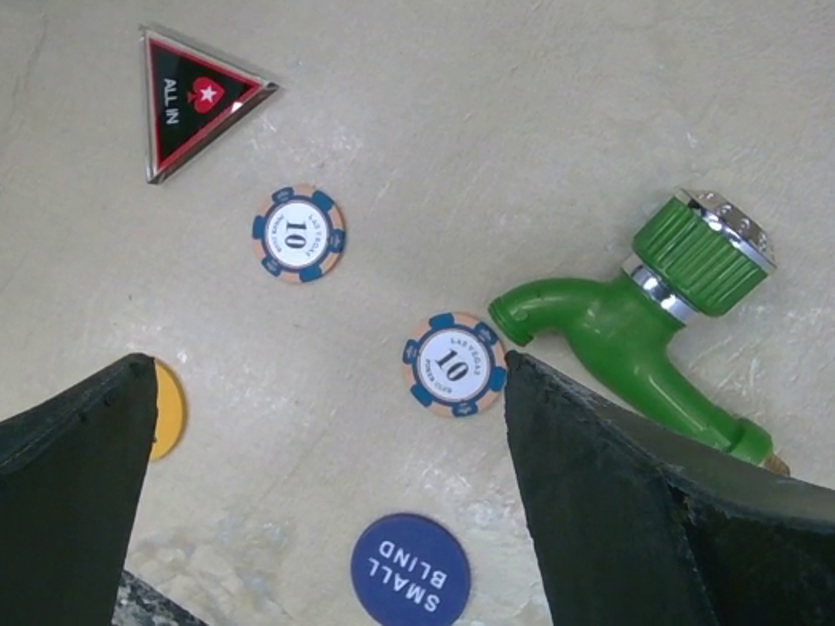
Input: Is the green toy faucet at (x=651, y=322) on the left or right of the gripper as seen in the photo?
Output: Pretty sure it's right.
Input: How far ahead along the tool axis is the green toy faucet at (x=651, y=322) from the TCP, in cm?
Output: About 5.6 cm along the axis.
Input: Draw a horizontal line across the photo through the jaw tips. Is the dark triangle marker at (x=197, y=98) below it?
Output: No.
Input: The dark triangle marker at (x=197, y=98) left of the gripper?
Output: Yes.
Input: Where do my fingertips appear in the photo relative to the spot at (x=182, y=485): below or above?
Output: The fingertips appear above the spot at (x=182, y=485) in the photo.
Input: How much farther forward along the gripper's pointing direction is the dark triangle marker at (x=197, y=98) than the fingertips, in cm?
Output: Still 16.9 cm.
